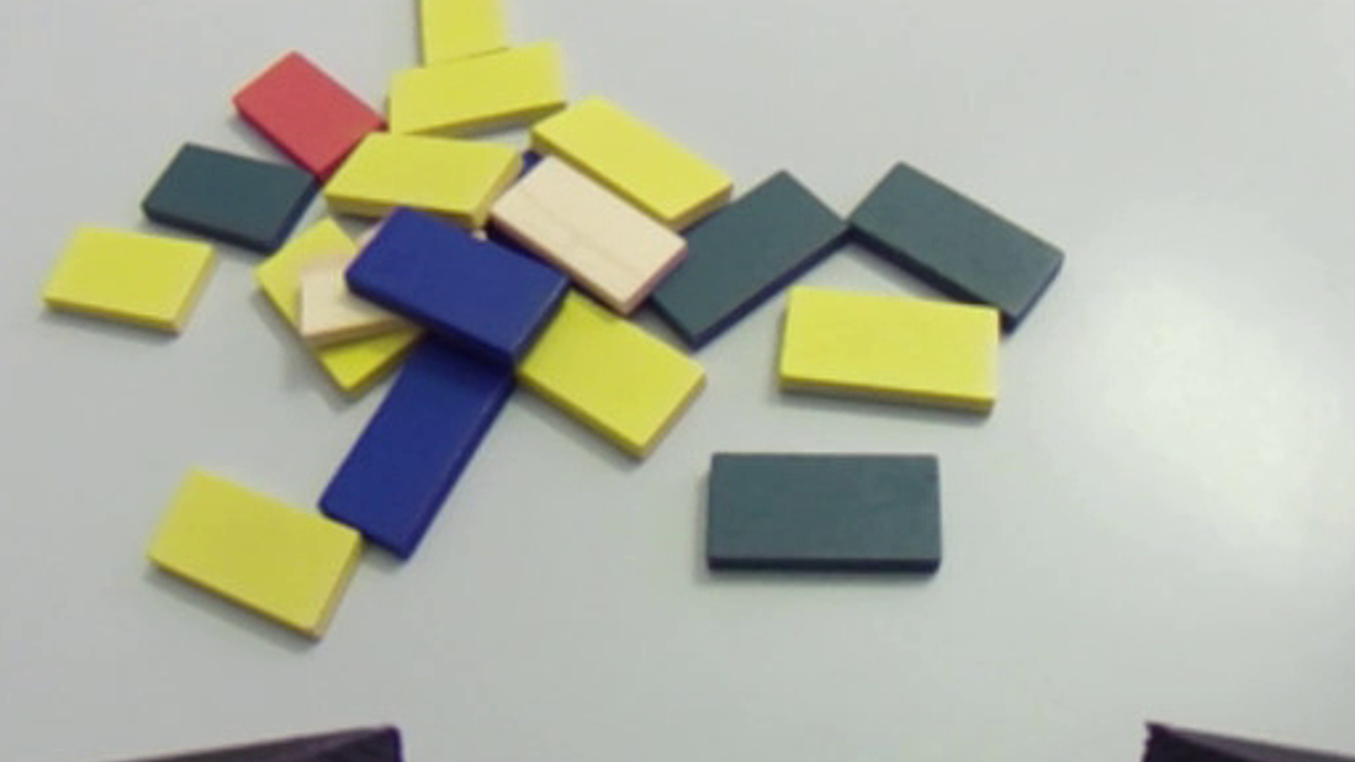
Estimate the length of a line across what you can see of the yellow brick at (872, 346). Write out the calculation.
Physical size ≈ 4.2 cm
Opposite edges: (781, 336), (996, 360)
Apparent size = √((996 − 781)² + (360 − 336)²) = 216 px
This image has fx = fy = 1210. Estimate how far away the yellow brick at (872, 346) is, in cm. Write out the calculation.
Distance from the camera = focal length × physical size / apparent size = 1210 × 4.2 / 216 = 23.5 cm
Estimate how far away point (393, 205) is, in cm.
24.6
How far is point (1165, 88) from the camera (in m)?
0.270
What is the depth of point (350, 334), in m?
0.232
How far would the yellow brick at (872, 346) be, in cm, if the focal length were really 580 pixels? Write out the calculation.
Distance from the camera = focal length × physical size / apparent size = 580 × 4.2 / 216 = 11.3 cm
